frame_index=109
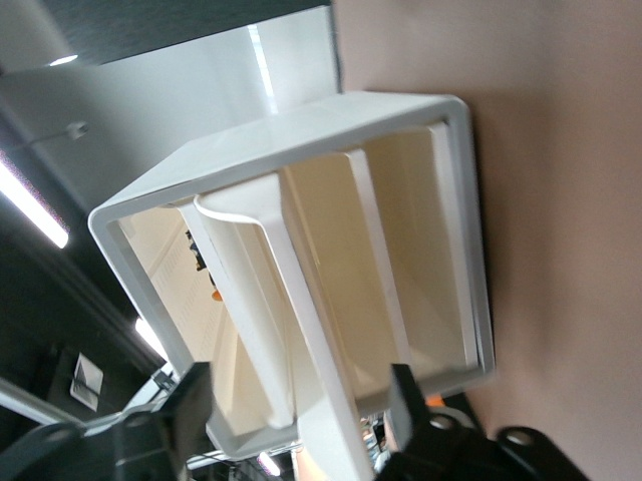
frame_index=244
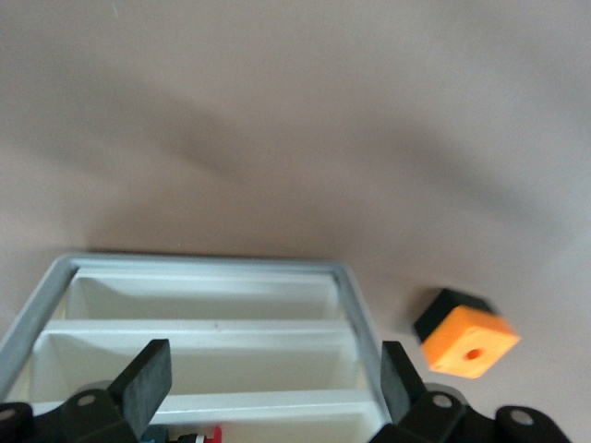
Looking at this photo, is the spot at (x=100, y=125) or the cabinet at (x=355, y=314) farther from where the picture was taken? The cabinet at (x=355, y=314).
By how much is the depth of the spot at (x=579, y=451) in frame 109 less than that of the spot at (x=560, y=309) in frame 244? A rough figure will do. 202 mm.
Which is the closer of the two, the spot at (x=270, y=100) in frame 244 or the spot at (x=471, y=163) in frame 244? The spot at (x=270, y=100) in frame 244.
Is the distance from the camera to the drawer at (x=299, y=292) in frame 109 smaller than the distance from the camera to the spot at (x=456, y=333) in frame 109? Yes.
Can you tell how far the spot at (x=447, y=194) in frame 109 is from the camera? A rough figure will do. Approximately 323 mm.
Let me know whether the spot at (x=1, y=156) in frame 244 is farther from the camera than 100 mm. Yes.
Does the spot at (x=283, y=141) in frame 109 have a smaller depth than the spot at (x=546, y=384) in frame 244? Yes.
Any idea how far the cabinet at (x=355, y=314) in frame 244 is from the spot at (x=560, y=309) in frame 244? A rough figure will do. Approximately 337 mm.
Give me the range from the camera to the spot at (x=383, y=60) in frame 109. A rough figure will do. Approximately 469 mm.
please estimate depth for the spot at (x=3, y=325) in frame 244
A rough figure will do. Approximately 389 mm.
